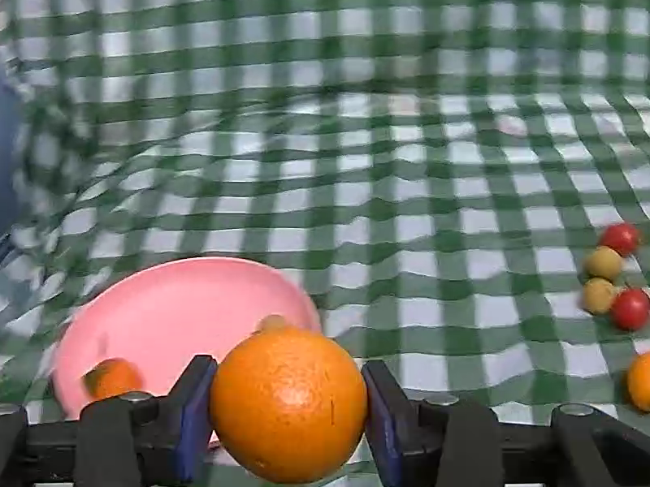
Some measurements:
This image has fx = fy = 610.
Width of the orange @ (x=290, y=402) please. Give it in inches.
1.3 inches
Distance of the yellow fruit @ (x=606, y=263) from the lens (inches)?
17.7 inches
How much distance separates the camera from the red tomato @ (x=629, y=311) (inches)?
15.8 inches
